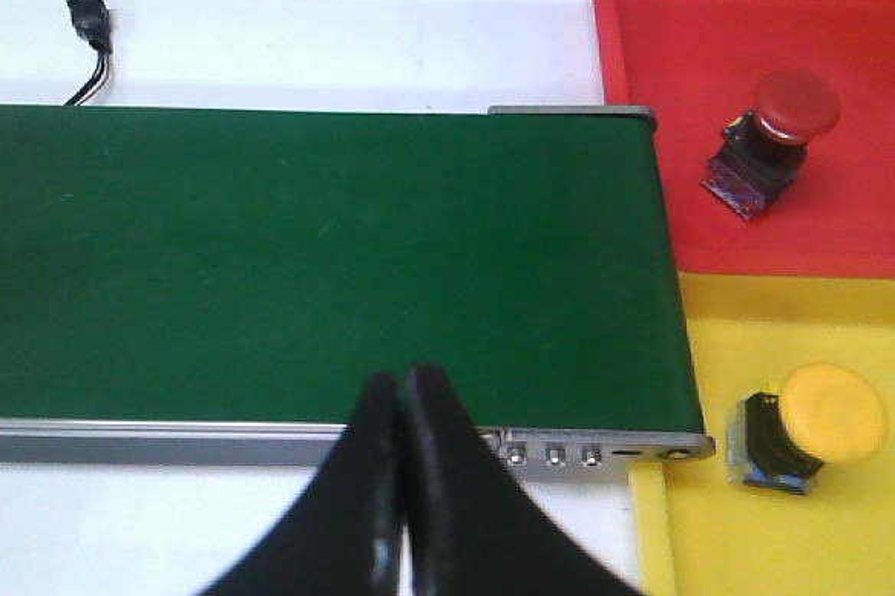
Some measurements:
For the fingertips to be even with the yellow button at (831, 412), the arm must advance 13.8 cm.
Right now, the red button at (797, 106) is 30.5 cm from the gripper tips.
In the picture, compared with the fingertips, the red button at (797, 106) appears higher.
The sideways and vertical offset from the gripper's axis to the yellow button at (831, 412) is 15.3 cm to the right and 9.1 cm down.
